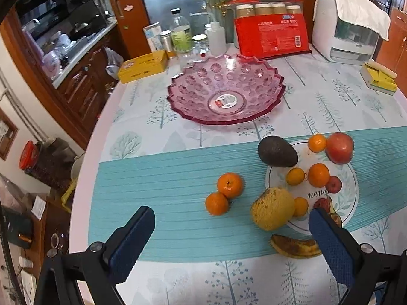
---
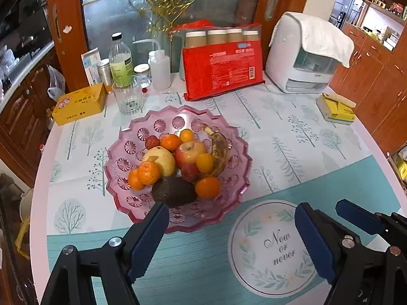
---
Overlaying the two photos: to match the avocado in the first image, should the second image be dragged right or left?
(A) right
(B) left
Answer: (A)
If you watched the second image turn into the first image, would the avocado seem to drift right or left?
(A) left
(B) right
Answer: (B)
